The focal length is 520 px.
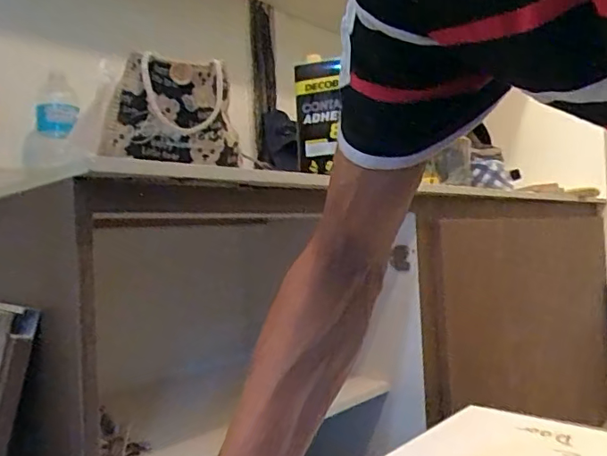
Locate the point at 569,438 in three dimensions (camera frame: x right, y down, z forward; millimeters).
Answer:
(418, 330, 817)

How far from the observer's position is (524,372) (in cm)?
137.0

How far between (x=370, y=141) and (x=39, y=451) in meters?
0.568

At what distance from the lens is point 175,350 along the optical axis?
1.122 metres

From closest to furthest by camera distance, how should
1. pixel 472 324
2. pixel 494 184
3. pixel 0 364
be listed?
1. pixel 0 364
2. pixel 472 324
3. pixel 494 184

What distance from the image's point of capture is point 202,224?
1.229m

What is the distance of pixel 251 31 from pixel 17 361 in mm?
1315

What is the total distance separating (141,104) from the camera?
2.444ft

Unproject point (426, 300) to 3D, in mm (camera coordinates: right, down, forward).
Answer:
(257, 152, 1090)

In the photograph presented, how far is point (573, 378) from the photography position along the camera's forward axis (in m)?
1.609

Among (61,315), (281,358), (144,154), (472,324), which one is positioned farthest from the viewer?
(472,324)

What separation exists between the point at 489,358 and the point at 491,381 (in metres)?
0.053

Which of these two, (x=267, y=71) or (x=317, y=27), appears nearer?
(x=267, y=71)

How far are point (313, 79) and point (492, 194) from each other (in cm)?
73.8

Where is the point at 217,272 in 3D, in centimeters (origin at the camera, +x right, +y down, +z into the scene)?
(-21.3, 10.9, 128.6)

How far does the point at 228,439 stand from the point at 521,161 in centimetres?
174.4

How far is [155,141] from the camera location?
2.465ft

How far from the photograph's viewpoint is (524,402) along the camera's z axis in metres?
1.327

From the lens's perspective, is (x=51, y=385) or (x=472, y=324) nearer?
(x=51, y=385)

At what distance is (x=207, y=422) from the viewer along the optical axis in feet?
3.750

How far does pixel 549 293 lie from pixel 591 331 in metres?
0.361

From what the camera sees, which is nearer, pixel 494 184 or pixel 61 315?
pixel 61 315

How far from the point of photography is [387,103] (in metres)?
0.354
